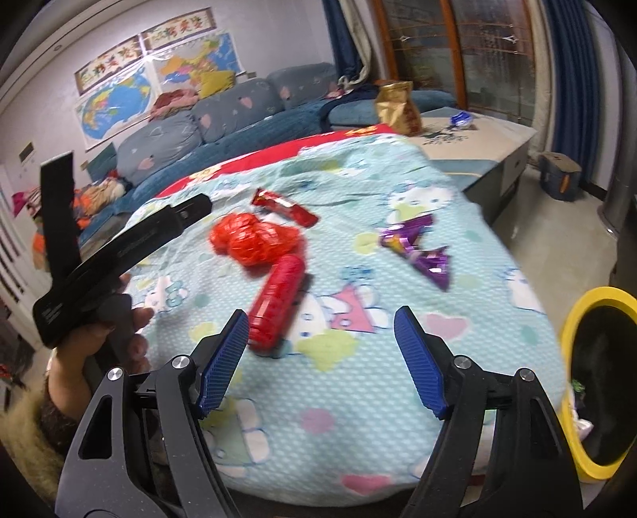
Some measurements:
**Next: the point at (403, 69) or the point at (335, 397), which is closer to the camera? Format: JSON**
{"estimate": "point at (335, 397)"}

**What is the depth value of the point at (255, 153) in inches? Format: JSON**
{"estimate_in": 27.2}

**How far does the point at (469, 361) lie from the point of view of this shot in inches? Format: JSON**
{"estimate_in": 2.7}

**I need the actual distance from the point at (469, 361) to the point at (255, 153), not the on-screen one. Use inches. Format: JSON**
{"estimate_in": 29.6}

